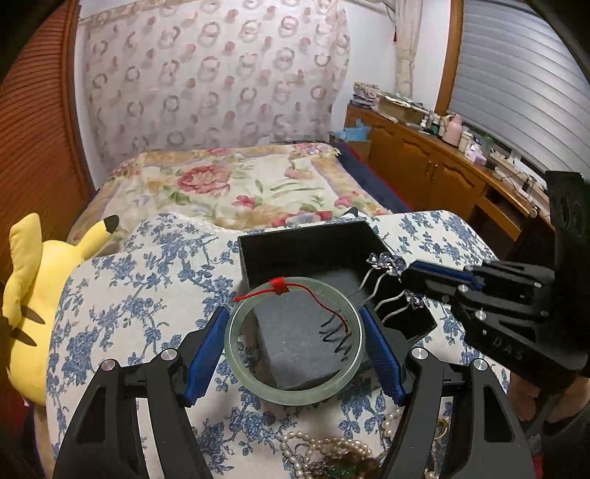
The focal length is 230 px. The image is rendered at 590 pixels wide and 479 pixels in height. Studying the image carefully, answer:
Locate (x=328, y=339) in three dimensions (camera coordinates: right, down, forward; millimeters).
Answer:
(29, 77, 185)

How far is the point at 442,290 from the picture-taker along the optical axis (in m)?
0.120

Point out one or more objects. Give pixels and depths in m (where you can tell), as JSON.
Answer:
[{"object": "black box", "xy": [302, 236], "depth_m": 0.206}, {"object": "silver hair comb", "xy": [387, 262], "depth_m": 0.183}, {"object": "wooden sideboard", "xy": [443, 173], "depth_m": 1.143}, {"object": "yellow plush toy", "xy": [33, 302]}, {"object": "bed", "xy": [240, 184], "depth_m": 0.915}, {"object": "blue-flowered cloth", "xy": [129, 295], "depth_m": 0.194}]

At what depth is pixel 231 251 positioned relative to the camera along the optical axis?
0.253 metres

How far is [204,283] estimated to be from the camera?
0.217 m

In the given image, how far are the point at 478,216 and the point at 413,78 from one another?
141.8 cm

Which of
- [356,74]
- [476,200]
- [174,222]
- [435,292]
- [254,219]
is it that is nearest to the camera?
[435,292]

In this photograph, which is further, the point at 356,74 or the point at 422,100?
the point at 356,74

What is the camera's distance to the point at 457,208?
3.598ft

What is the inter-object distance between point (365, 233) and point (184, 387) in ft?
0.666

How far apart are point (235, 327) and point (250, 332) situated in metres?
0.085

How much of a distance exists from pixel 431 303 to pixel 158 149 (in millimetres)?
2100

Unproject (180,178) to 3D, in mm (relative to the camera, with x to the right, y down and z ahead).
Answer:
(-538, -338, 931)

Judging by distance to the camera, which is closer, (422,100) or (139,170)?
(139,170)

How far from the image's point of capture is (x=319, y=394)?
8.6cm

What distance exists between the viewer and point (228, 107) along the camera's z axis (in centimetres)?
155.8

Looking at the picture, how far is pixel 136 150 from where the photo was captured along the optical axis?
1.466 meters

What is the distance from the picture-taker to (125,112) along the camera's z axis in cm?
120.0
